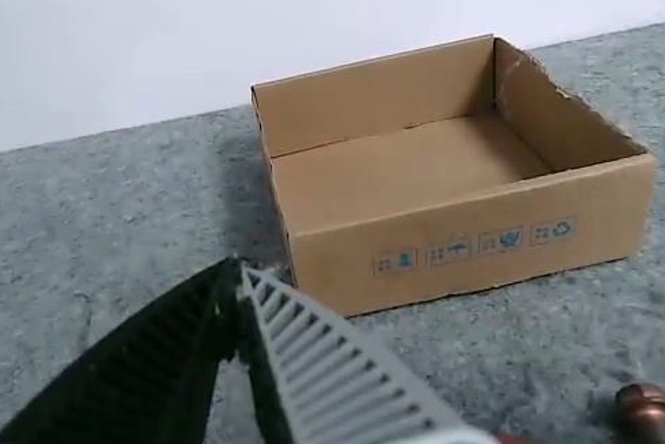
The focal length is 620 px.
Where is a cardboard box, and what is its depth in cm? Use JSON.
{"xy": [438, 171], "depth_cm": 35.6}
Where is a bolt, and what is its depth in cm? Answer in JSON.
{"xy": [649, 414], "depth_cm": 21.1}
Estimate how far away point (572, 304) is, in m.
0.259
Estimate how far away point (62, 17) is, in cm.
42.2
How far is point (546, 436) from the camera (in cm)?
21.4
